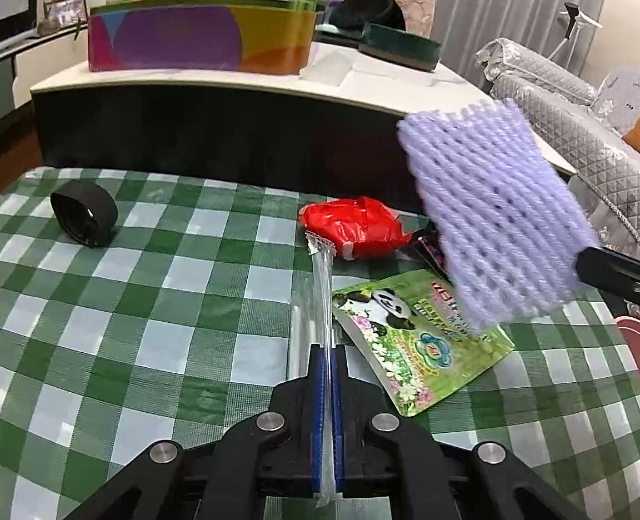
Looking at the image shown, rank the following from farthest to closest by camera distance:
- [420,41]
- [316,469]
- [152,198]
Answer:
1. [420,41]
2. [152,198]
3. [316,469]

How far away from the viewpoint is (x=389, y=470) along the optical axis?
0.214 feet

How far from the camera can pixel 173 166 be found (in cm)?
29.6

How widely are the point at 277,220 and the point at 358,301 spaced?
112mm

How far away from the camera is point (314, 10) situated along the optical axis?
255 millimetres

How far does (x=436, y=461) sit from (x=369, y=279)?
19.2 cm

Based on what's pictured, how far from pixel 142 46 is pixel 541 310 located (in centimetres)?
37.7

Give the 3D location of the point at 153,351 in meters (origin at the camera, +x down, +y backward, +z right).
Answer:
(0.052, -0.176, -0.097)

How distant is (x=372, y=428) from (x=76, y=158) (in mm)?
375

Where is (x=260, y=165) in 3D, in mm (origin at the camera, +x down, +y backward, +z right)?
(-84, -295, -53)

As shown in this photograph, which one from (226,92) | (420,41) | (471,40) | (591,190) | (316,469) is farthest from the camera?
(471,40)

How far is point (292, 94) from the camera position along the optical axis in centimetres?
25.2

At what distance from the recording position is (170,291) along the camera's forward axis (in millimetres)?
210

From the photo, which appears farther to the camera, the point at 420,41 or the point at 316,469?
the point at 420,41

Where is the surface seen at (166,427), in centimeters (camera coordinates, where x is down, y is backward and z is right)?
(8.5, -14.7, -7.9)

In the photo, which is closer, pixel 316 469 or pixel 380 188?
pixel 316 469

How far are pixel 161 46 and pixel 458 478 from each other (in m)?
0.36

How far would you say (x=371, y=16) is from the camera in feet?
1.73

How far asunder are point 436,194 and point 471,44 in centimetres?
212.6

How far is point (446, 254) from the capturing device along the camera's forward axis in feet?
0.56

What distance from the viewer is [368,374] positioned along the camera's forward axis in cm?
19.1

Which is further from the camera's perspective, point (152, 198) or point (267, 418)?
point (152, 198)

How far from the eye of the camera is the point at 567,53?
4.654 ft
